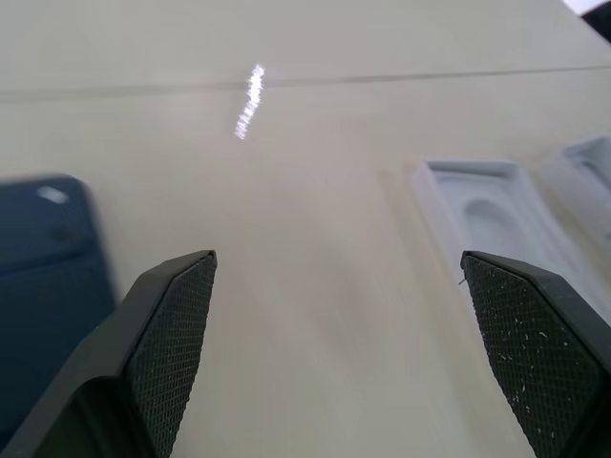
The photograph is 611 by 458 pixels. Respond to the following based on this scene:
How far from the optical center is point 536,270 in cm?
7.9

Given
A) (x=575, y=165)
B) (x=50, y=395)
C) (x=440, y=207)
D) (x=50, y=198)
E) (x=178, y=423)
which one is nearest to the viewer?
(x=50, y=395)

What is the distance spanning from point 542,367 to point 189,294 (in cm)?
7.1

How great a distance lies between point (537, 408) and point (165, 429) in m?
0.069

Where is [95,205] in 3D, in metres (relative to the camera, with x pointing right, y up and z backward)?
(-0.095, 0.011, -0.168)

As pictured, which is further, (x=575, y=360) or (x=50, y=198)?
(x=50, y=198)

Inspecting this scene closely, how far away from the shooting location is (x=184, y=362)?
0.253 feet

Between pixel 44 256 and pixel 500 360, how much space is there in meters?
0.161

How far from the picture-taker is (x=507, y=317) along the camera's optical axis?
0.080 meters

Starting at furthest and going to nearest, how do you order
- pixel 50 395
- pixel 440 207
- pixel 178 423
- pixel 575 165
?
pixel 575 165, pixel 440 207, pixel 178 423, pixel 50 395

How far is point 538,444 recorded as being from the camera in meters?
0.069

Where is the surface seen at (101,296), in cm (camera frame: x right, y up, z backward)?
(-8.1, -2.6, -14.9)

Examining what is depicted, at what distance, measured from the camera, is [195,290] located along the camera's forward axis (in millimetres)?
86

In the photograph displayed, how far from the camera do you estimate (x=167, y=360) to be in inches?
2.71

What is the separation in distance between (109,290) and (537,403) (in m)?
0.148

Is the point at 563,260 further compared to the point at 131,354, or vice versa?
the point at 563,260

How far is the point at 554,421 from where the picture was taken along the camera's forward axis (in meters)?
0.065

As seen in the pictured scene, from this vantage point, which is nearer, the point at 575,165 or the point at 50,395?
the point at 50,395

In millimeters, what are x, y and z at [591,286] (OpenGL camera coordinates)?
(207, -41, -270)

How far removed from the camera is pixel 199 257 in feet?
0.302

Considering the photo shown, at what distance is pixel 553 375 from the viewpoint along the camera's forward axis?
0.215 feet

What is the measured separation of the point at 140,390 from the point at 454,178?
255 mm
